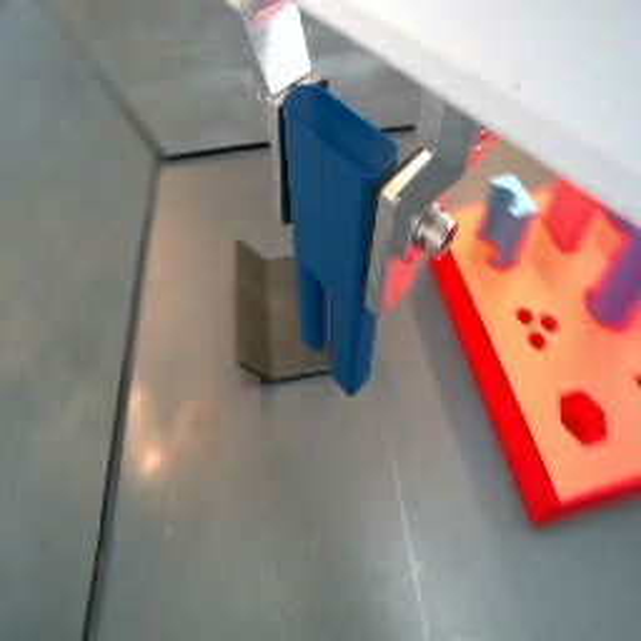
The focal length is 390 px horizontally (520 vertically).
Which is closest to the camera between point (179, 181) and point (604, 547)?
=> Point (604, 547)
Which has the larger distance to the camera, point (311, 224) or point (364, 449)?
=> Point (364, 449)
Distance of point (289, 91) from the lens, in centimetres? Say it as you would aloud.
=> Thirteen centimetres
What distance separates point (259, 391) from the camera, in centimetres? Say it as you would aloud.
=> Thirty-eight centimetres
For the log: distance between point (364, 449) and point (179, 181), in centimetres? Say it as you would aloud.
=> Thirty-seven centimetres
Depth to point (306, 602), please. Answer in centimetres. Say it as you would aloud.
=> Thirty centimetres
need distance point (311, 224) to point (259, 391)
Answer in centimetres. Say it as you would aloud.
=> Twenty-six centimetres
